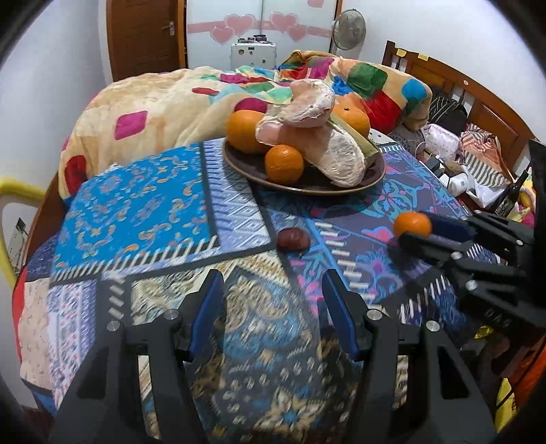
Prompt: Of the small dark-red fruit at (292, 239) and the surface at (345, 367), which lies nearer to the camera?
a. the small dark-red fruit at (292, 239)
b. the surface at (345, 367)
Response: b

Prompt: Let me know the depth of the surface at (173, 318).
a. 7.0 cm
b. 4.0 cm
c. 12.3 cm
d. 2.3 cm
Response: a

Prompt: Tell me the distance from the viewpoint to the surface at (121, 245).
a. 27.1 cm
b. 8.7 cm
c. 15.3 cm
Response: c

